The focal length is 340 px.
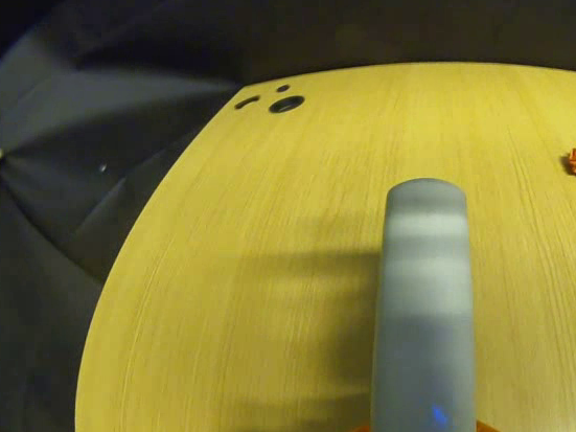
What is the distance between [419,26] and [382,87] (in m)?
0.136

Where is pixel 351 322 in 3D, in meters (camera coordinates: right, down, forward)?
(0.039, 0.078, 0.204)

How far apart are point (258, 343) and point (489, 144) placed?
0.974 feet

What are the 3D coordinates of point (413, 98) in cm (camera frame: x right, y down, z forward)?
(14.9, -18.1, 39.8)

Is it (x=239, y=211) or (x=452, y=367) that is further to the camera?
(x=239, y=211)

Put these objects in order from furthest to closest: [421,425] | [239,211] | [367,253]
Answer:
1. [239,211]
2. [367,253]
3. [421,425]

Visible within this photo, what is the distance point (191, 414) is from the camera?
0.198m

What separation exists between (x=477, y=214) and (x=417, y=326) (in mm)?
172

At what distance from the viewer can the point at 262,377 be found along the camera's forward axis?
199 millimetres

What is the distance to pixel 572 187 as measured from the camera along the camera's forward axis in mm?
216

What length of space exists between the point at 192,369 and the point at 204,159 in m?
0.307

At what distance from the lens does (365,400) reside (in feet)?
0.537

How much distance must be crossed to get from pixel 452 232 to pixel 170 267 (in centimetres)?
26.7

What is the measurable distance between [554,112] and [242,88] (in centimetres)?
53.3

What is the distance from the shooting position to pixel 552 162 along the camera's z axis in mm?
245

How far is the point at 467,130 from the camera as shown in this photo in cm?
31.6

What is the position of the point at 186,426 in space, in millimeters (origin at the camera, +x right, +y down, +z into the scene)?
(-91, 158, 193)

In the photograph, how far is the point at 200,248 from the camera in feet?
1.030

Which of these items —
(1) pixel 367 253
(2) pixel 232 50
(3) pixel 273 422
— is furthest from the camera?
(2) pixel 232 50

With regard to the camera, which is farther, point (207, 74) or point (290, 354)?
point (207, 74)

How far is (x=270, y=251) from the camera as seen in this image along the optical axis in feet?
0.907

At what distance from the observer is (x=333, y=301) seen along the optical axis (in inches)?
8.70
